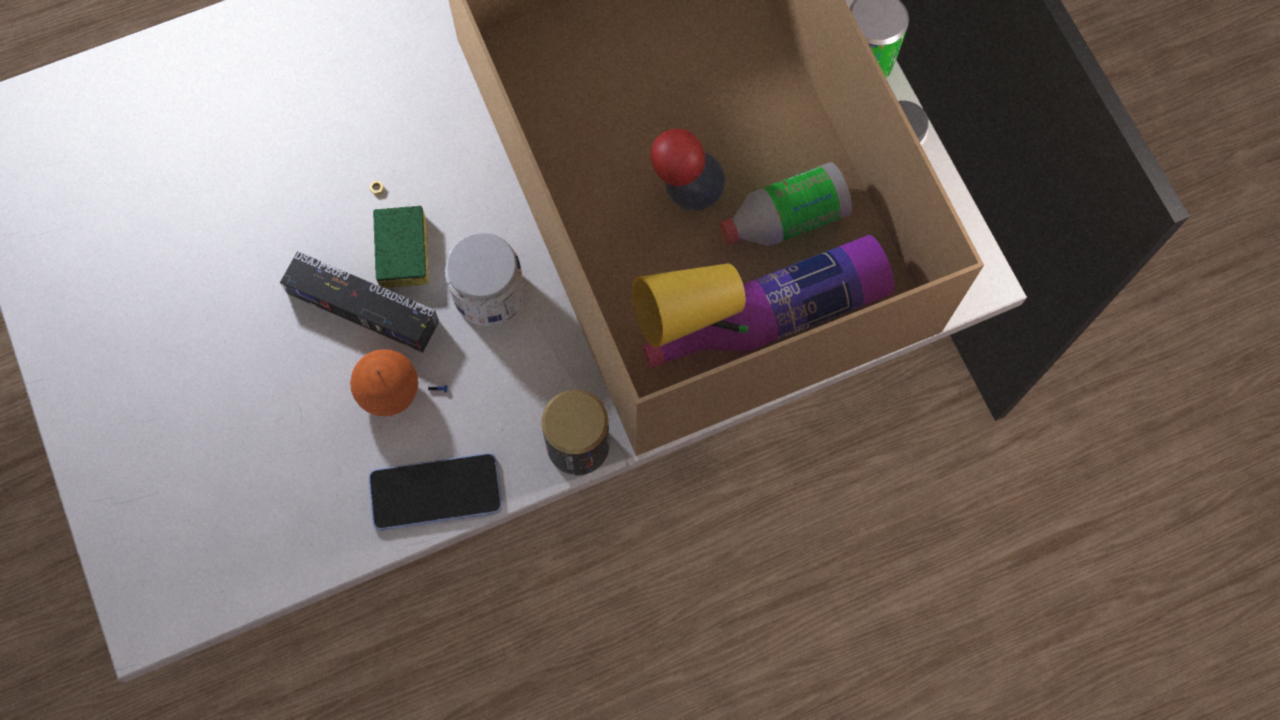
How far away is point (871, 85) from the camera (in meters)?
1.63

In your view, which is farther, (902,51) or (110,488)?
(902,51)

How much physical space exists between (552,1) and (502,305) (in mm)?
439

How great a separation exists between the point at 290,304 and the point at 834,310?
2.147 feet

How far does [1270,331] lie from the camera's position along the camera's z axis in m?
2.55

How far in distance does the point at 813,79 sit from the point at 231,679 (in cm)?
135.8

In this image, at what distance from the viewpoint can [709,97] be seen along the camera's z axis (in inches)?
71.84

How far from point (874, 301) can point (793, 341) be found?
11.02 inches

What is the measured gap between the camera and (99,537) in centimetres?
165.1

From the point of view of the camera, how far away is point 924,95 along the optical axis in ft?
7.30

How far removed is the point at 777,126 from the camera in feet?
5.95

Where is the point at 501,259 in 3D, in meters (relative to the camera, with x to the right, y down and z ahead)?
(-0.160, -0.116, 1.657)

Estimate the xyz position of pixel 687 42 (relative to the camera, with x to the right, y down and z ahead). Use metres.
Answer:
(0.061, -0.409, 1.849)

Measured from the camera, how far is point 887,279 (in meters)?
1.68

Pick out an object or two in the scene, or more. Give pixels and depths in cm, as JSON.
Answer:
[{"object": "can", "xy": [576, 432], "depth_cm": 157.9}, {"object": "sponge", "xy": [400, 246], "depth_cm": 173.0}]

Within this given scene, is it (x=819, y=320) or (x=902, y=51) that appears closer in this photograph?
(x=819, y=320)

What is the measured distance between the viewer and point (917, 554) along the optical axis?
242.0 centimetres

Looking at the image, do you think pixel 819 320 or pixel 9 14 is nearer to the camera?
pixel 819 320
